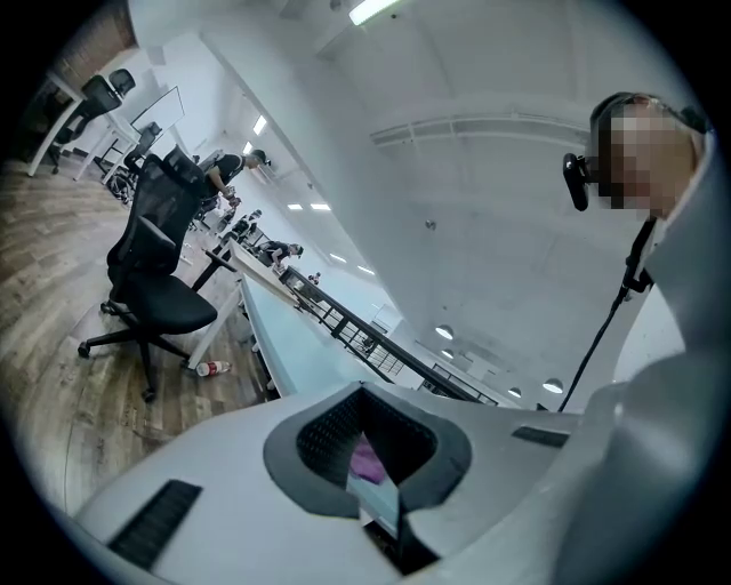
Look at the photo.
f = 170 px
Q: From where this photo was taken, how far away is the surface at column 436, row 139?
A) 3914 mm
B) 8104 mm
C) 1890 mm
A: C
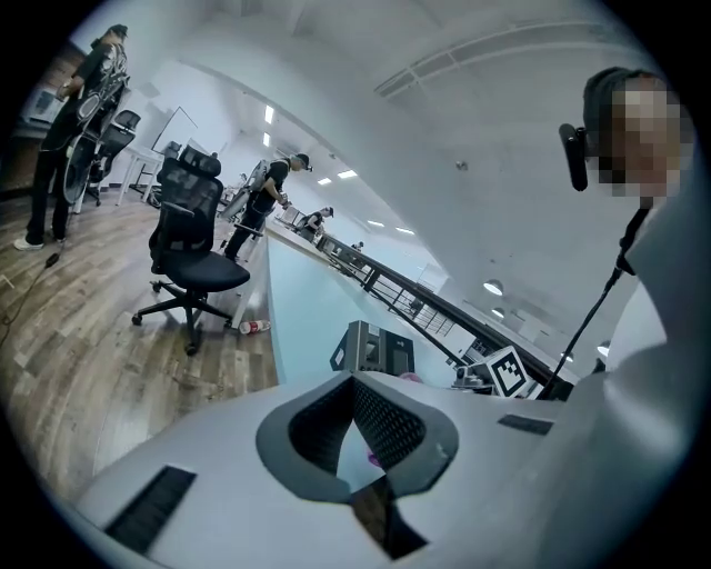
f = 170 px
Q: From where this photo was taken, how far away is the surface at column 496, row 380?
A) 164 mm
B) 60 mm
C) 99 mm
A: A
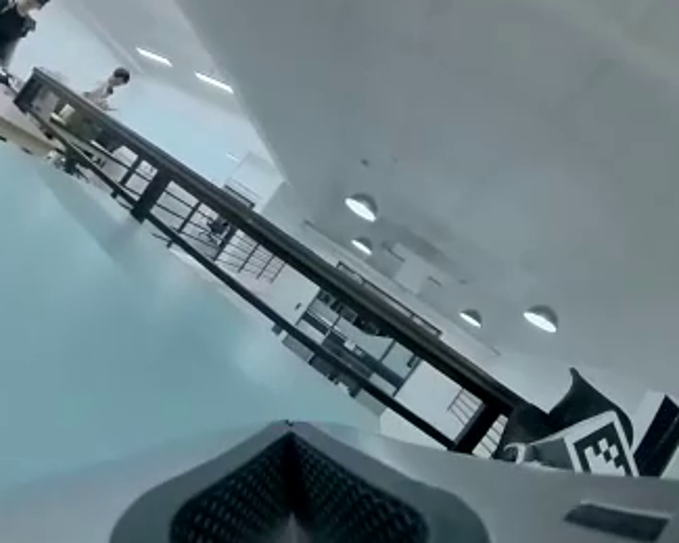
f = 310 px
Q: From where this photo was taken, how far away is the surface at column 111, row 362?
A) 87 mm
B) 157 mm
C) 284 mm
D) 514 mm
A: C
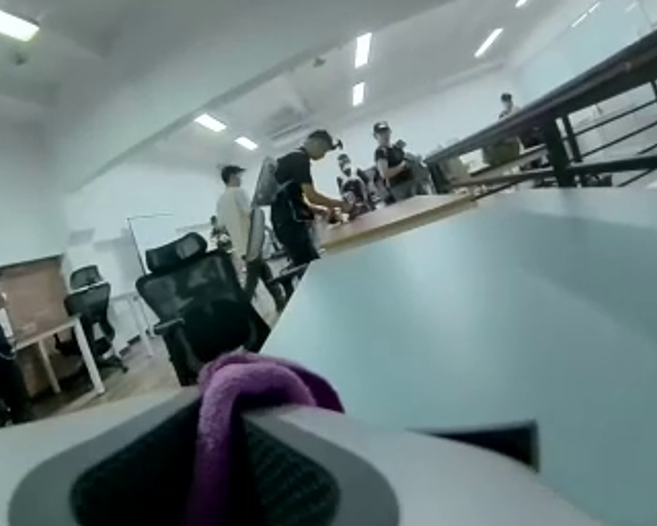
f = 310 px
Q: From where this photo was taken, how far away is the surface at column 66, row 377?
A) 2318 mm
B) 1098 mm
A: A
